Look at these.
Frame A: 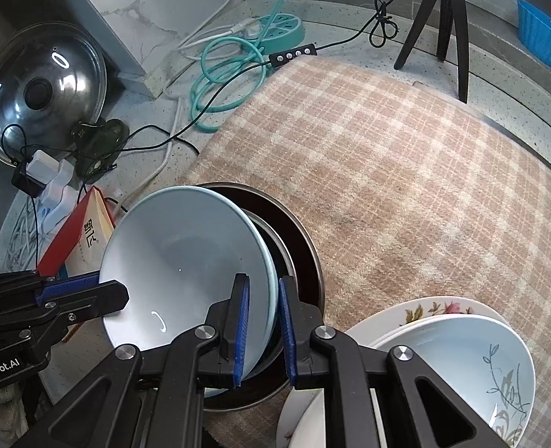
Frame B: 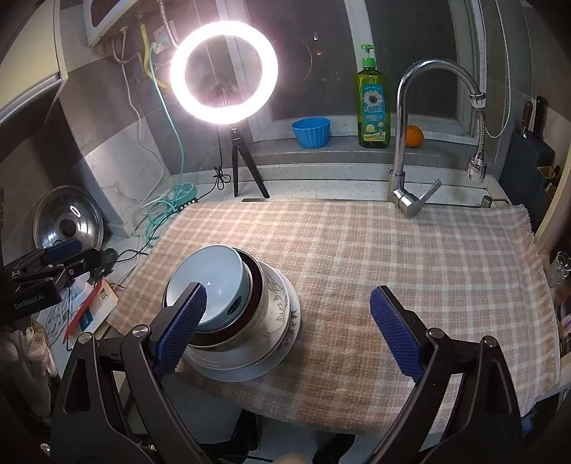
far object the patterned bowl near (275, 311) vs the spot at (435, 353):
the patterned bowl near (275, 311)
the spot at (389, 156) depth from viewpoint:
0.521 m
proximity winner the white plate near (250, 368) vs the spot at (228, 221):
the white plate near (250, 368)
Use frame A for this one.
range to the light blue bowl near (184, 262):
0.149 m
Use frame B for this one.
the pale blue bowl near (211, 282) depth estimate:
0.240 m
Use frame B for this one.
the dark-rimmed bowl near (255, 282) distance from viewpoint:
0.243 m
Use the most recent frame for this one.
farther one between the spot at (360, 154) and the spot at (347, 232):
the spot at (360, 154)
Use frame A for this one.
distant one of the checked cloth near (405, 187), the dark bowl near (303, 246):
the checked cloth
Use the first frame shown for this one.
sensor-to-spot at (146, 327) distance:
0.136 m
